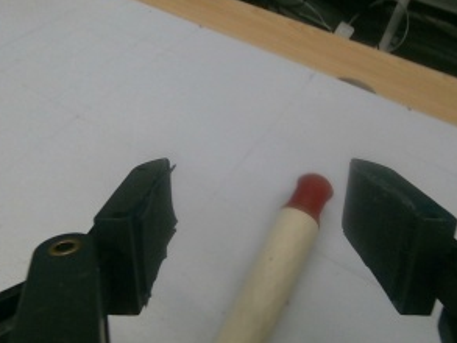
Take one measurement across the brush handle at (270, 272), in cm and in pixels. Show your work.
Actual size ≈ 2.0 cm
Endpoints: (254, 264), (293, 283)
Size in pixels = √((293 − 254)² + (283 − 264)²) = 43 px
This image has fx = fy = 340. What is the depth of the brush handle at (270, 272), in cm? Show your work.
Distance = focal length × actual size ÷ size in pixels = 340 × 2.0 ÷ 43 = 15.8 cm
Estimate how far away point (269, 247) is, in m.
0.167
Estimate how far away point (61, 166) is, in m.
0.218
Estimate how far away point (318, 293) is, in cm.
17.5
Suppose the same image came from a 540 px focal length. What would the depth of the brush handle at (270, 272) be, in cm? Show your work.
Distance = focal length × actual size ÷ size in pixels = 540 × 2.0 ÷ 43 = 25.1 cm
